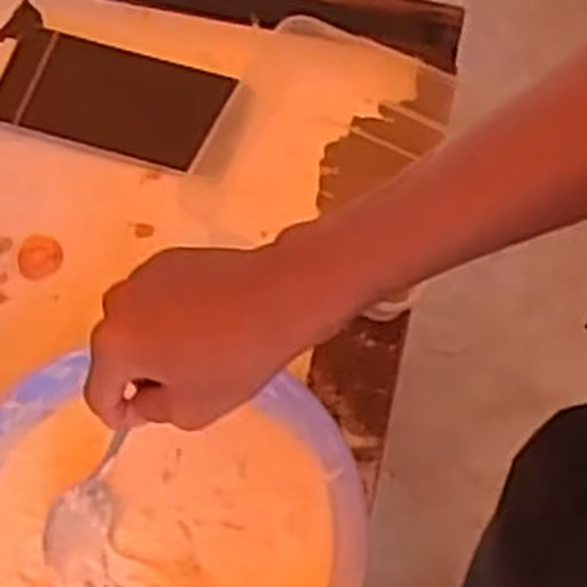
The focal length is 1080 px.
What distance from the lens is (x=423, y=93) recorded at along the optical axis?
687mm

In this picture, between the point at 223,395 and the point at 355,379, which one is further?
the point at 355,379

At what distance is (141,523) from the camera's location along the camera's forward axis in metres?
0.59

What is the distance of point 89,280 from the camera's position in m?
0.68

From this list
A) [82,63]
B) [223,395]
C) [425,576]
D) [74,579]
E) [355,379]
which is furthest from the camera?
[425,576]

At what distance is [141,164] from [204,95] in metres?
0.06

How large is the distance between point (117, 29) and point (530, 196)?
0.40 meters

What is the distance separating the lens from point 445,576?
4.330 ft

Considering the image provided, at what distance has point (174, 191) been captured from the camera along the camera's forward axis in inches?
27.16

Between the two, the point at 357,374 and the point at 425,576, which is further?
the point at 425,576

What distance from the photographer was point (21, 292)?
2.214 ft

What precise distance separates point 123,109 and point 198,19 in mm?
88

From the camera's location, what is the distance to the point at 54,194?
0.70m

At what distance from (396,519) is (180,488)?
80.6 cm

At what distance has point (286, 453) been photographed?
1.977 feet

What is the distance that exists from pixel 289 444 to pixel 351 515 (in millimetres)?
52

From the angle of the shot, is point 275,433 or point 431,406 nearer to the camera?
point 275,433

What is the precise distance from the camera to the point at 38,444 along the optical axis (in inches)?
24.19

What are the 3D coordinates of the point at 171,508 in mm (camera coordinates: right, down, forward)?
(-67, 119, 596)

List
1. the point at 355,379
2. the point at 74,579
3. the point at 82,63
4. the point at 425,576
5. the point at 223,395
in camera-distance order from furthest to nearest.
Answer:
the point at 425,576, the point at 82,63, the point at 355,379, the point at 74,579, the point at 223,395

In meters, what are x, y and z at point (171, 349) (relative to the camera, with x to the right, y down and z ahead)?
(-0.053, 0.024, 0.467)

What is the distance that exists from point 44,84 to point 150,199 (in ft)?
0.36

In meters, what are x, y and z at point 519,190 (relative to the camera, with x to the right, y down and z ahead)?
(0.091, -0.041, 0.431)
